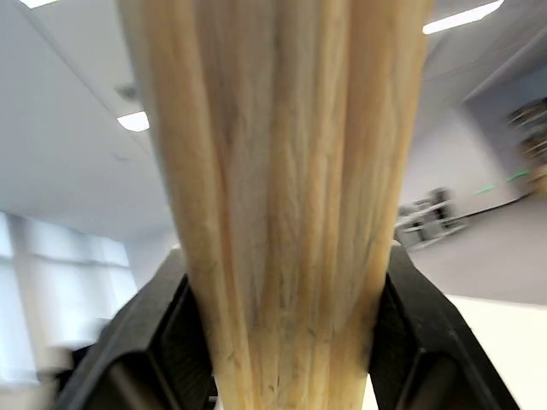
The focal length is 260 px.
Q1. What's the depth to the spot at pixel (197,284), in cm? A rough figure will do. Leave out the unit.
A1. 6

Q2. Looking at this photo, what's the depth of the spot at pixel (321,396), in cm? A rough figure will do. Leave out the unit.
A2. 8

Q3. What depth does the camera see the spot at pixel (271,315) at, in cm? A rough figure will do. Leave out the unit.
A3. 6

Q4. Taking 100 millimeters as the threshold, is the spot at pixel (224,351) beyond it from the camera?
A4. No.

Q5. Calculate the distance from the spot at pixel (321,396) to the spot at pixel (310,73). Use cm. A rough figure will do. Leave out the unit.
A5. 9

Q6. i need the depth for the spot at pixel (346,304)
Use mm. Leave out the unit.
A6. 62

